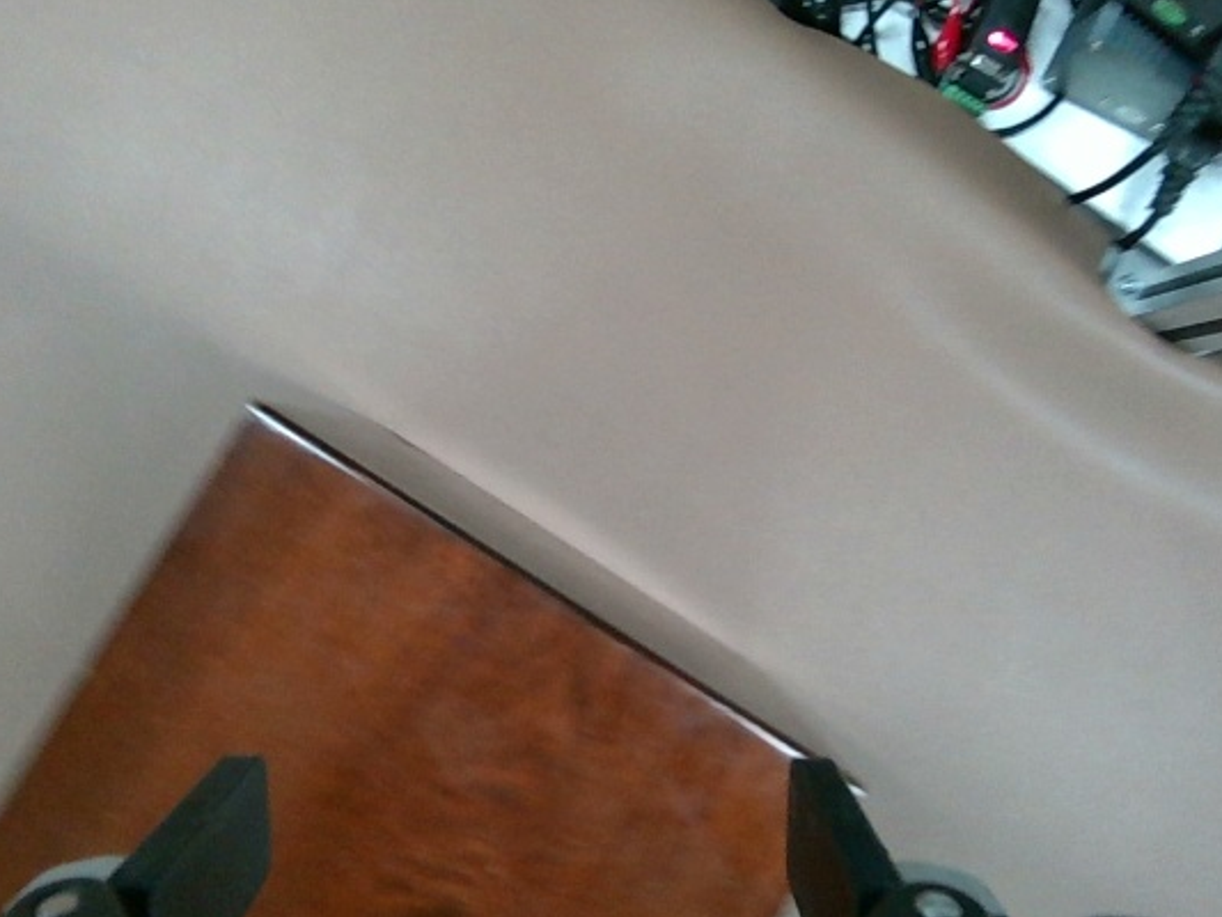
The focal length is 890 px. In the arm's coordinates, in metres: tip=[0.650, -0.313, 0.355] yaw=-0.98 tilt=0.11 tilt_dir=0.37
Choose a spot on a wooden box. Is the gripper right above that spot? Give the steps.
Wooden box: pixel (418, 782)
Spot straight below the gripper: (544, 654)
Gap right in the image ≈ -0.045 m
Gap up in the image ≈ -0.045 m
Image right, in the arm's axes = (cos(yaw), sin(yaw)) = (cos(-0.98), sin(-0.98)) = (0.557, -0.830)
Image up, in the arm's axes = (-sin(yaw), cos(yaw)) = (0.830, 0.557)
Move = gap right · image right + gap up · image up = -0.045 · (0.557, -0.830) + (-0.045) · (0.830, 0.557) = (-0.062, 0.012) m
Target = tip + move = (0.650, -0.313) + (-0.062, 0.012) = (0.588, -0.301) m
Length of the move = √((-0.062)² + 0.012²) = 0.063 m
Lined up (within 0.02 m)? 0.063 ≥ 0.02, so no
